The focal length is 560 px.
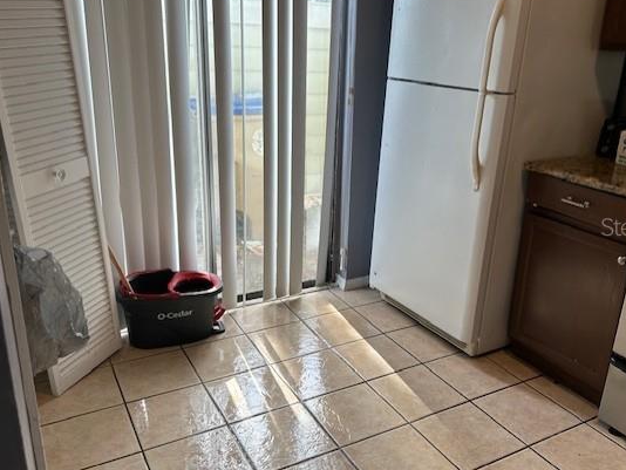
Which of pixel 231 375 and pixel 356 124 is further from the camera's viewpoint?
pixel 356 124

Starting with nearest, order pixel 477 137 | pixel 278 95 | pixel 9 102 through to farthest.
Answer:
pixel 9 102, pixel 477 137, pixel 278 95

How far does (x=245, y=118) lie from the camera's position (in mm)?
2650

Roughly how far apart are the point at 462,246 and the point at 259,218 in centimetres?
103

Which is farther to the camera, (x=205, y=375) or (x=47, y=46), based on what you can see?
(x=205, y=375)

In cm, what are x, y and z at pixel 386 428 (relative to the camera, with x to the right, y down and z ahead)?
(27, 71, 207)

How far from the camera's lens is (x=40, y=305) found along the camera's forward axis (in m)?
1.70

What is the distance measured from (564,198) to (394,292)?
1.04 metres

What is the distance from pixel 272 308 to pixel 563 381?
4.69 ft

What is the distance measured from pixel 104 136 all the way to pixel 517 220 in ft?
5.84

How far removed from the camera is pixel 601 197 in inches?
78.5

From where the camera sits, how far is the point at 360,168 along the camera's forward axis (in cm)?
300

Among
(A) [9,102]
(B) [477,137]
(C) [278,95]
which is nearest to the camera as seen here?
(A) [9,102]

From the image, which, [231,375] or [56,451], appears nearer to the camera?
[56,451]

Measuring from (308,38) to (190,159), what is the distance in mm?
823

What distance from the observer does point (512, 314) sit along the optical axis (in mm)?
2505

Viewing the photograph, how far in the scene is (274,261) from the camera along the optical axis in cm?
295

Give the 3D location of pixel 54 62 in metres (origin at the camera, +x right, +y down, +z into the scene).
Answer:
(-0.92, -0.61, 2.04)

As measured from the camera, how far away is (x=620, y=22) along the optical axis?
7.06ft

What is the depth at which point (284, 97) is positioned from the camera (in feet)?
8.79

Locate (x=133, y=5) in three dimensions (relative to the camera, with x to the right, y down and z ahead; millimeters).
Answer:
(-720, -921, 2271)

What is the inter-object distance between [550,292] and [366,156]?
1.19 meters

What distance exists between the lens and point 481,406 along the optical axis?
2.21m
